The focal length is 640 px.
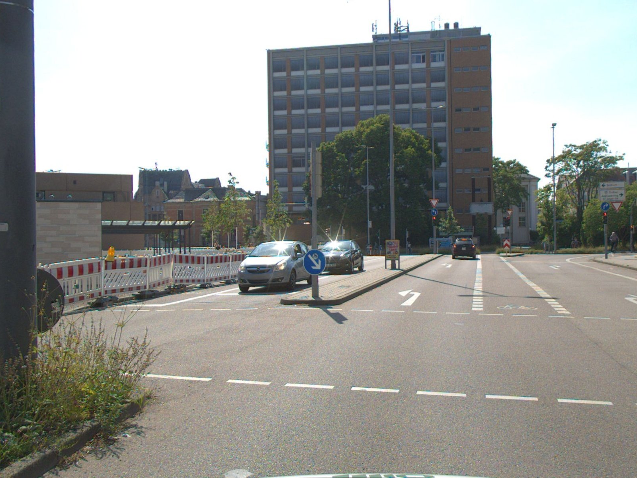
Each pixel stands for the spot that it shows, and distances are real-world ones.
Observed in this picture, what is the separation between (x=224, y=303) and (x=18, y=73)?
11.4 meters

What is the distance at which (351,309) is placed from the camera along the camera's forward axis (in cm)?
1394

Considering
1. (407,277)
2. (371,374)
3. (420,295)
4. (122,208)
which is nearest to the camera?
(371,374)

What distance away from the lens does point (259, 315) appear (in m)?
13.1

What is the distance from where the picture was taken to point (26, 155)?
510 centimetres

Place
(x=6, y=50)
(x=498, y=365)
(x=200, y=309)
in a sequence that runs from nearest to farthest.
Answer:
(x=6, y=50) → (x=498, y=365) → (x=200, y=309)

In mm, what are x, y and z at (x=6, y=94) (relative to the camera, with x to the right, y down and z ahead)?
(-2401, -1063, 5061)

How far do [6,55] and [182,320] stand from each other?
8320 millimetres

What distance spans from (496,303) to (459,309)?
5.70 feet

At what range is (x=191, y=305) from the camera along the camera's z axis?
15925 millimetres

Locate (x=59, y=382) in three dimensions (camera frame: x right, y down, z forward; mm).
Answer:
(-2052, 1086, 5202)

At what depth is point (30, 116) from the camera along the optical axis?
5233 millimetres

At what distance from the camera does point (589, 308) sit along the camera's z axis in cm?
1424

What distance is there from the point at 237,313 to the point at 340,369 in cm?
653

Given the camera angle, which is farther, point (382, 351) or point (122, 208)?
point (122, 208)

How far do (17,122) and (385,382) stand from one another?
14.2 ft

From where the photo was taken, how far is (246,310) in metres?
14.1

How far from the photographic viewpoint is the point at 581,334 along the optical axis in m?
10.3

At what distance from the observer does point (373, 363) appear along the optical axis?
808 centimetres

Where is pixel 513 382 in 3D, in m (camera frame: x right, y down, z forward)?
(2.12, 1.49, 6.88)

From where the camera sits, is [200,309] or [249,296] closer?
[200,309]

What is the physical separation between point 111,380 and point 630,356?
6466 millimetres

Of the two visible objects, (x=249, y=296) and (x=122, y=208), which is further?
(x=122, y=208)
